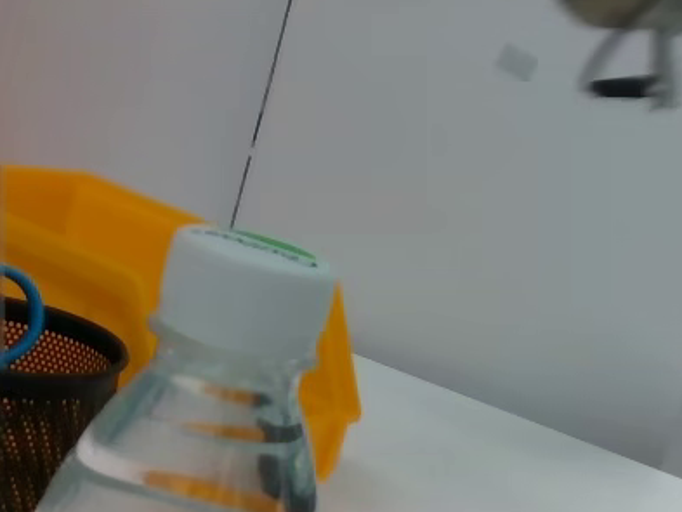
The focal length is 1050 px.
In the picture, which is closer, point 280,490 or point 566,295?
point 280,490

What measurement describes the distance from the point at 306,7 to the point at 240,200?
0.172 m

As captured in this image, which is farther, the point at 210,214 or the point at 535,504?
the point at 210,214

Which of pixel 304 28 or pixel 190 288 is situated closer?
pixel 190 288

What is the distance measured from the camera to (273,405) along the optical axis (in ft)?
0.650

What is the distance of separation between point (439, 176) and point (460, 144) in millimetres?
31

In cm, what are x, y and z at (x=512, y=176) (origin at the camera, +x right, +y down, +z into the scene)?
(13.9, -6.5, 85.3)

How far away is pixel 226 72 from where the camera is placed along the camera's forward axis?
82.9cm

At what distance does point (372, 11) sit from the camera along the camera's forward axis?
87.1 centimetres

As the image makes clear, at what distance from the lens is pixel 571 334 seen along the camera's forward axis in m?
0.856

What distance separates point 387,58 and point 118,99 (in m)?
0.257

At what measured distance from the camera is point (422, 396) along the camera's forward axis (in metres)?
0.790

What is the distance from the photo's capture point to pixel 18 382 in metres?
0.314

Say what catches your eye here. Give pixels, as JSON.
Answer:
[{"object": "water bottle", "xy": [172, 502]}]

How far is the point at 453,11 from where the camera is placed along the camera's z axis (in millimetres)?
852

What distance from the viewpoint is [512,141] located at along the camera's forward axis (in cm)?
84.9

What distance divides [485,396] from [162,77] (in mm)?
371

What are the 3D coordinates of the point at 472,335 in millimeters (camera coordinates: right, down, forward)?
(110, 67, 877)
